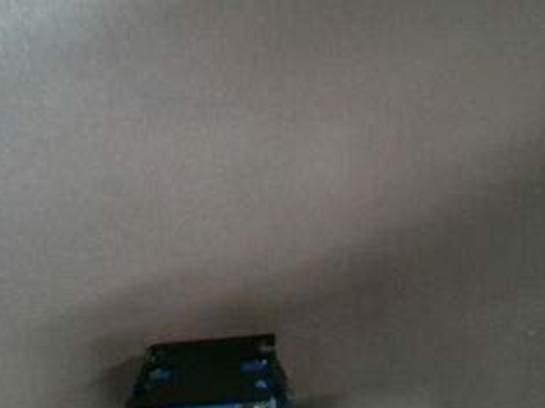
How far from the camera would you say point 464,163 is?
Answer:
Somewhere near 6.0 inches.
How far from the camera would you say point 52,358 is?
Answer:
Somewhere near 6.8 inches.
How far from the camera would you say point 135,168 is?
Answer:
Somewhere near 6.1 inches.
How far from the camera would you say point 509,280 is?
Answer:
Somewhere near 6.4 inches.
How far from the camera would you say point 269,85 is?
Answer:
Somewhere near 5.8 inches.
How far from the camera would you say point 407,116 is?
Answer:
Somewhere near 5.9 inches.
